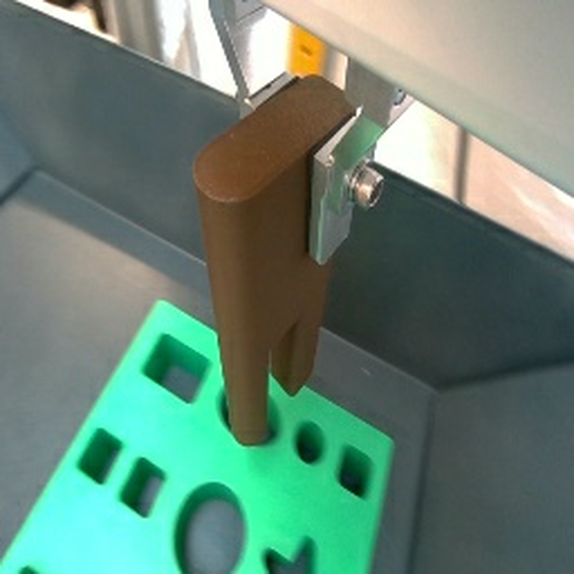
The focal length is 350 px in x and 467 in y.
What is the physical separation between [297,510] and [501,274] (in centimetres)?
22.2

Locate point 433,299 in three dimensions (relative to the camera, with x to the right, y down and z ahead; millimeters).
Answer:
(144, 9, 328)

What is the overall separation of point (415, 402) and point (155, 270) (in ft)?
1.01

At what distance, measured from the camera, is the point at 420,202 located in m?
0.29

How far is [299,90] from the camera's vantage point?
0.13 m

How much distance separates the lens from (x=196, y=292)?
1.304ft

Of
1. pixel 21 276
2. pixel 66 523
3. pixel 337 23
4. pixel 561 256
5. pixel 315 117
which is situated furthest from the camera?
pixel 21 276

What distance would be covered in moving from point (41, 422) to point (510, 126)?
38.5 centimetres

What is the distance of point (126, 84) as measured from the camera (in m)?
0.34

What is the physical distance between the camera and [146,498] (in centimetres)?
29.2

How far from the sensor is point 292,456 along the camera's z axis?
282 mm

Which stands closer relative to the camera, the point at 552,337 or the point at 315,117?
the point at 315,117

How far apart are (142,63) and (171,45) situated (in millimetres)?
144

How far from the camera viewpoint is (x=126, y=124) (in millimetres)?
365

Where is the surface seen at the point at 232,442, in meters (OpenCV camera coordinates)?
(-0.039, 0.094, 0.281)

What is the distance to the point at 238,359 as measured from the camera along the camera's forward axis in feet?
0.50

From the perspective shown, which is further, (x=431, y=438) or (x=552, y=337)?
(x=431, y=438)

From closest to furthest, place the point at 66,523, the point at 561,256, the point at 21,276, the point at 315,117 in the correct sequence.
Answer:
the point at 315,117 < the point at 66,523 < the point at 561,256 < the point at 21,276

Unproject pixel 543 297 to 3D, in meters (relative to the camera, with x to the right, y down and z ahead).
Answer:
(0.217, 0.006, 0.286)

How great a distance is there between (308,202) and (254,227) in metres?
0.03

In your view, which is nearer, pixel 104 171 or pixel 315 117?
pixel 315 117

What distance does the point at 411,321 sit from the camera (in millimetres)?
348

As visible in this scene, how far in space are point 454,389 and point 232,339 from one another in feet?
0.97
